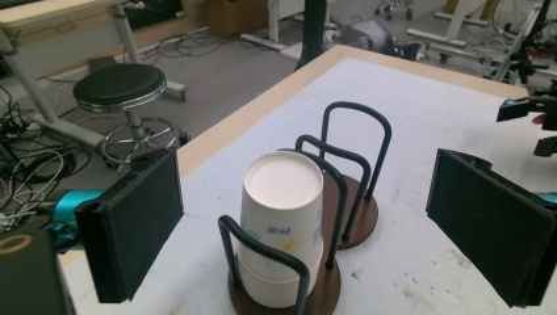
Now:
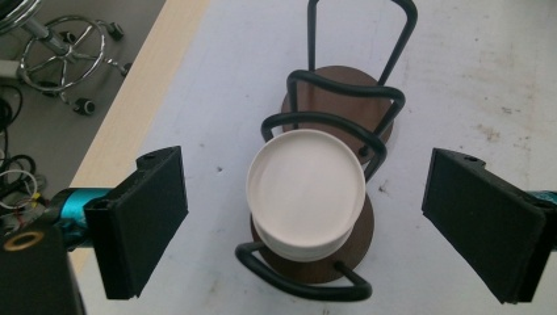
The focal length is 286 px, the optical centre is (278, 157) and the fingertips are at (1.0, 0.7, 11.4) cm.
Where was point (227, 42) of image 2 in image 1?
[267, 141]
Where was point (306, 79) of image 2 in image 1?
[311, 141]
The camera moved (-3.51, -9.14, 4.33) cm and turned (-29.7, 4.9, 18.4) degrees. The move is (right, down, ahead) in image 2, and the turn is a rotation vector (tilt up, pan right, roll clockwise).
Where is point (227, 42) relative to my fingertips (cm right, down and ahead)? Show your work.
Match in image 1: (267, 141)
Lens distortion: small
With the camera's turn undone = (267, 141) rotated by (29.7, -4.9, -18.4) degrees = (205, -16)
Shift in y = -16 - 42 = -58 px
Pixels from centre = -16 - 157 = -173 px
Depth = (focal length * move down - pixels from centre * move ahead) / shift = (286 * (-9.14) - (-173) * 4.33) / (-58) = (-2614.04 - (-749.09)) / (-58) = -1864.95 / (-58) = 32.2 cm
Right of the camera = (x - centre x) * depth / focal length = (227 - 278) * 32.2 / 286 = -5.7 cm
Down from the camera = (y - centre y) * depth / focal length = (42 - 157) * 32.2 / 286 = -12.9 cm
From the fingertips = (right, down, depth) - fingertips = (-5.7, -12.9, 32.2) - (1.0, 0.7, 11.4) = (-6.7, -13.6, 20.8) cm
Would closing now pinch that exact spot? no
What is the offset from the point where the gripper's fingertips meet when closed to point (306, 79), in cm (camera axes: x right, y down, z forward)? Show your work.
Match in image 1: (311, 141)
Lens distortion: small
With the camera's turn undone = (311, 141) rotated by (29.7, -4.9, -18.4) degrees = (255, -33)
Shift in y = -33 - 79 = -112 px
Pixels from centre = -33 - 157 = -190 px
Depth = (focal length * move down - pixels from centre * move ahead) / shift = (286 * (-9.14) - (-190) * 4.33) / (-112) = (-2614.04 - (-822.7)) / (-112) = -1791.34 / (-112) = 16.0 cm
Right of the camera = (x - centre x) * depth / focal length = (306 - 278) * 16.0 / 286 = 1.6 cm
Down from the camera = (y - centre y) * depth / focal length = (79 - 157) * 16.0 / 286 = -4.4 cm
From the fingertips = (right, down, depth) - fingertips = (1.6, -4.4, 16.0) - (1.0, 0.7, 11.4) = (0.6, -5.1, 4.6) cm
Would closing now pinch that exact spot? no
